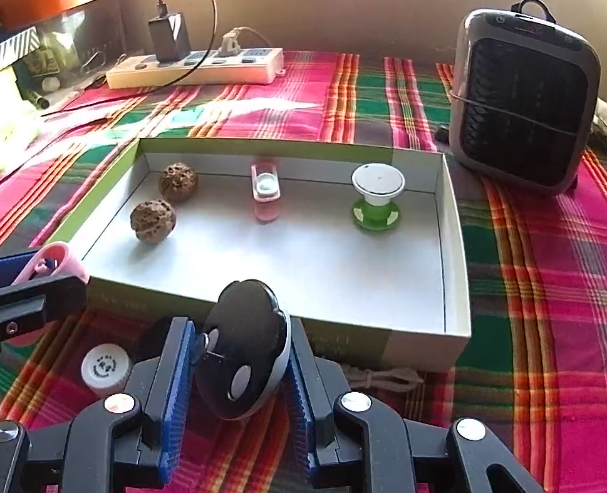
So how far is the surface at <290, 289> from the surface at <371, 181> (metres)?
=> roughly 0.083 metres
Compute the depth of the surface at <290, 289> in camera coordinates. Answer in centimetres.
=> Close to 21.9 centimetres.
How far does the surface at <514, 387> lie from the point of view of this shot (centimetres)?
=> Roughly 17.1 centimetres from the viewpoint.
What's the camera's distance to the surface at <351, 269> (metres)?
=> Somewhere near 0.229 metres.
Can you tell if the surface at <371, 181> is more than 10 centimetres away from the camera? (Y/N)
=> Y
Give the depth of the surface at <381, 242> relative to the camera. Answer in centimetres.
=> Roughly 24.3 centimetres from the viewpoint.
